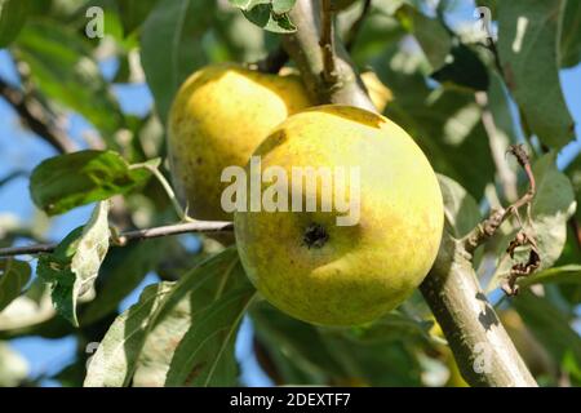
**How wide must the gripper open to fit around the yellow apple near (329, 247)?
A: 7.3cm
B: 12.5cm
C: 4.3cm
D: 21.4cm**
A

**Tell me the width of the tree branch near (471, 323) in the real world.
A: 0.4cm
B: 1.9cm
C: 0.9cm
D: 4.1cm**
B

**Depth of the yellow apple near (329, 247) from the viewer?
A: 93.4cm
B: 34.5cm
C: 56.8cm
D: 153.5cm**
C

